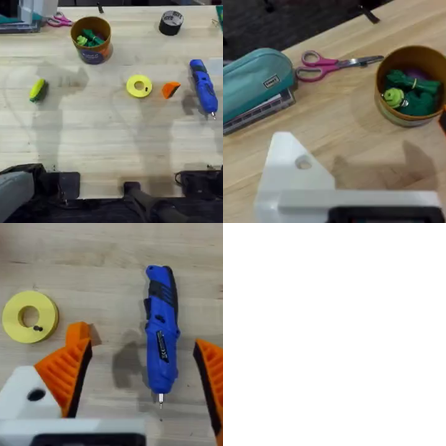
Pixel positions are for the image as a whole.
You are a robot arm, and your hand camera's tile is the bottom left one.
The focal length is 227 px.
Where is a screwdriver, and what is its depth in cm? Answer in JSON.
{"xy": [160, 331], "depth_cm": 34.8}
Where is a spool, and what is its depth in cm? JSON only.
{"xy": [31, 316], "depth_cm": 39.3}
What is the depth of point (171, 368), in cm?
34.4
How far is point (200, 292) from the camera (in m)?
0.398
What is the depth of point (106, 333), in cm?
39.2
